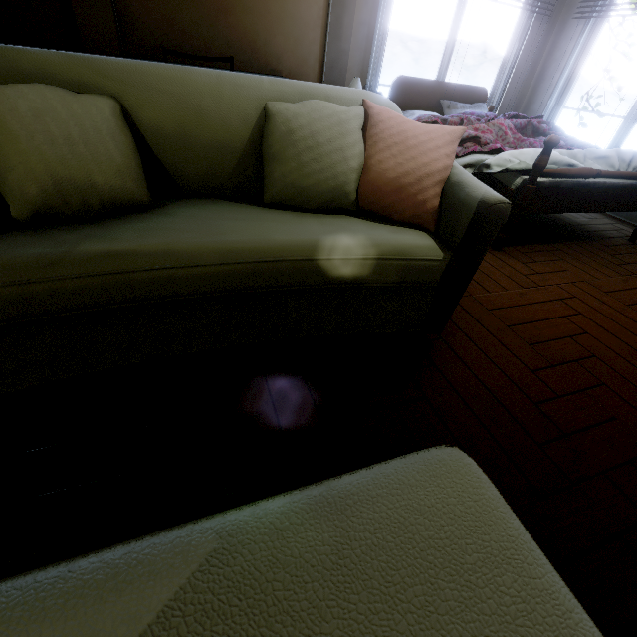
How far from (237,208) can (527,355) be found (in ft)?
4.77

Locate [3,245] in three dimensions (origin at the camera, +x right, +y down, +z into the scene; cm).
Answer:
(-84, -20, 85)

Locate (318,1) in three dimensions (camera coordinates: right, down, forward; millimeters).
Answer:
(-5, -2996, 3010)

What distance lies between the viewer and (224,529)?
501mm

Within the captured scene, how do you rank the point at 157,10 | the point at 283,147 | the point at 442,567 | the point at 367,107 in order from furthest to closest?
the point at 157,10
the point at 367,107
the point at 283,147
the point at 442,567

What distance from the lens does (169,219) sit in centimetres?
109

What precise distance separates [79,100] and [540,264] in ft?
8.96

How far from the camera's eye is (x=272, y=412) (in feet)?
3.62

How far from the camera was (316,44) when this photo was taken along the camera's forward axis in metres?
3.21

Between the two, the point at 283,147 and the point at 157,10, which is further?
the point at 157,10

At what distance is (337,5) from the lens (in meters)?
3.07

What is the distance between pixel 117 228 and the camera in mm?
999

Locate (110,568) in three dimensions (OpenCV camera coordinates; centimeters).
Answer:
(-29, 35, 45)

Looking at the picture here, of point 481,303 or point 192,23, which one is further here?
point 192,23

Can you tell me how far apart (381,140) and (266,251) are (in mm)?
687

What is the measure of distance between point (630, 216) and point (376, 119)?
3795 mm

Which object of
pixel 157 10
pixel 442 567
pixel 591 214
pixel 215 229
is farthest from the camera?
pixel 591 214

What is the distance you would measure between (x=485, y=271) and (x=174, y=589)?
226 cm

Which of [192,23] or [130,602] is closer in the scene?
[130,602]

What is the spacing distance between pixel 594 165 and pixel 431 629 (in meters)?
3.22

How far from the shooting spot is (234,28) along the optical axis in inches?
116

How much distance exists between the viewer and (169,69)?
1.12 meters

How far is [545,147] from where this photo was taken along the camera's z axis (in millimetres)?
1991
